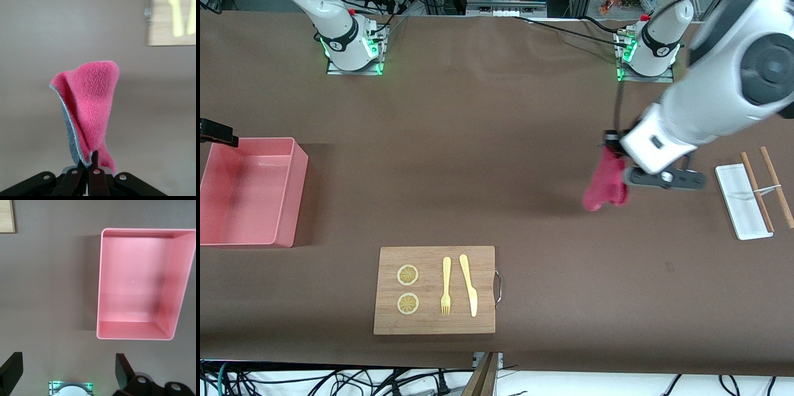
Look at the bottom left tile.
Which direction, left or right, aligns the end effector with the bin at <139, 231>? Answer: The bin at <139, 231> is positioned to the gripper's right.
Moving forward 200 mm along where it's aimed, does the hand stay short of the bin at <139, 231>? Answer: Yes
